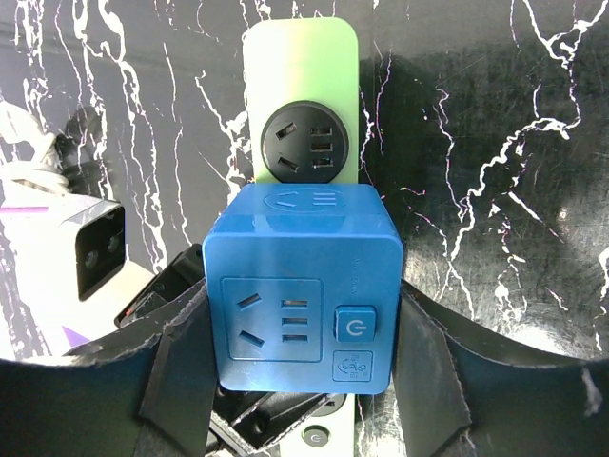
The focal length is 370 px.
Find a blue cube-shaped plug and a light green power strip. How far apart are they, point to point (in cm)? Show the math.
Blue cube-shaped plug: pixel (303, 257), depth ≈ 10.4 cm
Light green power strip: pixel (297, 59), depth ≈ 14.3 cm
Difference across the image ≈ 7.3 cm
Depth difference = 14.3 - 10.4 = 3.9 cm
Straight-line distance = √(difference across the image² + depth difference²) = √(7.3² + 3.9²) = 8.3 cm
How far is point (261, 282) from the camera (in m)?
0.108
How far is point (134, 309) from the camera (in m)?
0.179
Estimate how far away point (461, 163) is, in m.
0.182
